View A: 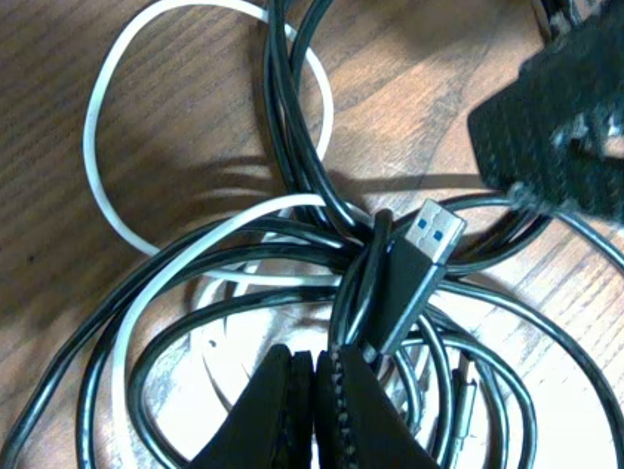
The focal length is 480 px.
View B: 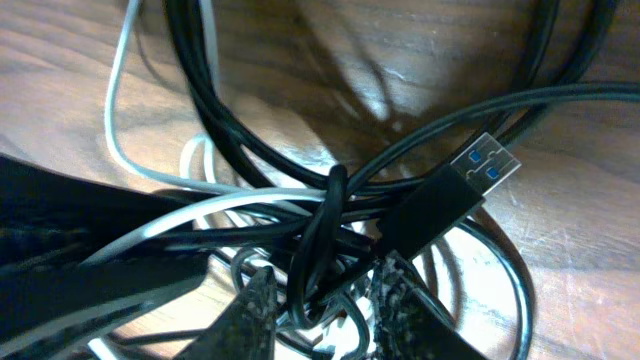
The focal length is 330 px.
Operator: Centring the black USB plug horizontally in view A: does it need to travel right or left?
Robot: Left.
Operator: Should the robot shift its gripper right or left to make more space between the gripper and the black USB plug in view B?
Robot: Left.
